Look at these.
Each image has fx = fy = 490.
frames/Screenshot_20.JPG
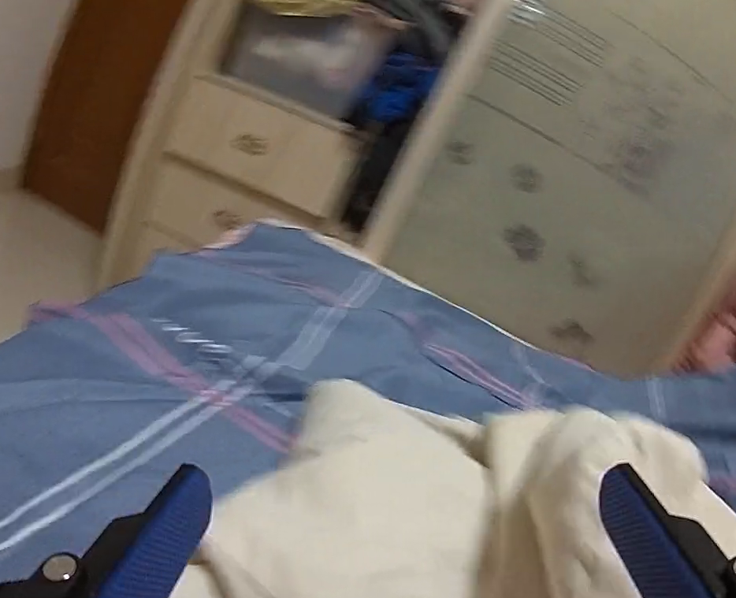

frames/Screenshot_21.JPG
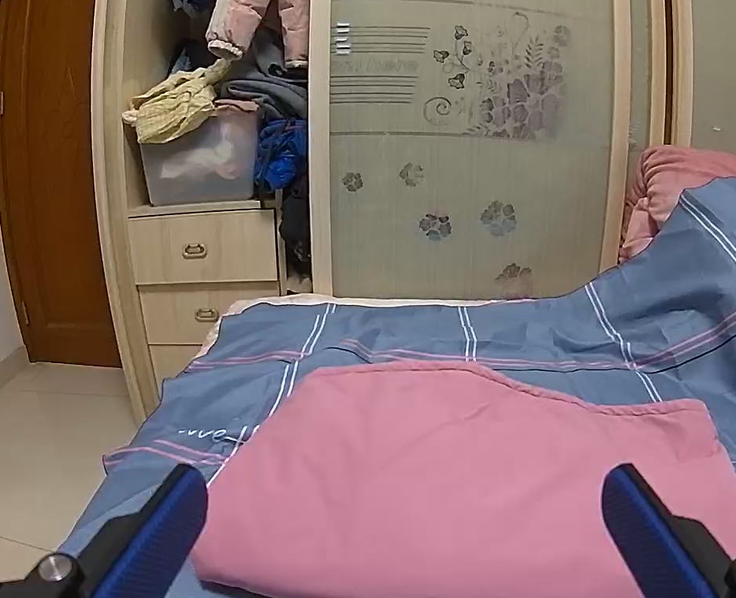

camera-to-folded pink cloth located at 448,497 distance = 37.7 cm
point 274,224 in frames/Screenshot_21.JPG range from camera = 123.8 cm
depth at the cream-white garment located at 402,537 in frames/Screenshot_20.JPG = 19.6 cm
